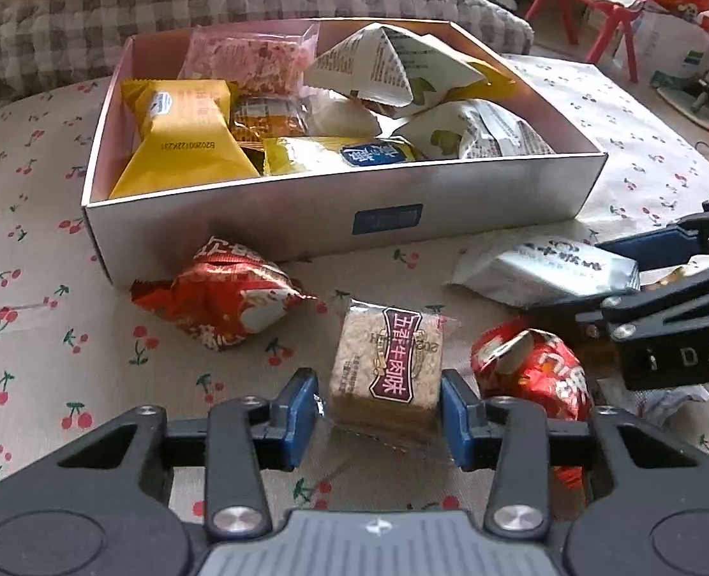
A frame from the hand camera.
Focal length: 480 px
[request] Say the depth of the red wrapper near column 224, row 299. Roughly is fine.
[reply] It's about 7 inches away.
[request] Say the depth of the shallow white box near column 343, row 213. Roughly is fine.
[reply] It's about 8 inches away.
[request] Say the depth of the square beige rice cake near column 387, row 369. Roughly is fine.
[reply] It's about 6 inches away.
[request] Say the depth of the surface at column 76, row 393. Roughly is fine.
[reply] It's about 6 inches away.
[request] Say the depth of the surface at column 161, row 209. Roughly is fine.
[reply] It's about 7 inches away.
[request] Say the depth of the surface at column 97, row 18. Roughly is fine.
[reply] It's about 12 inches away.
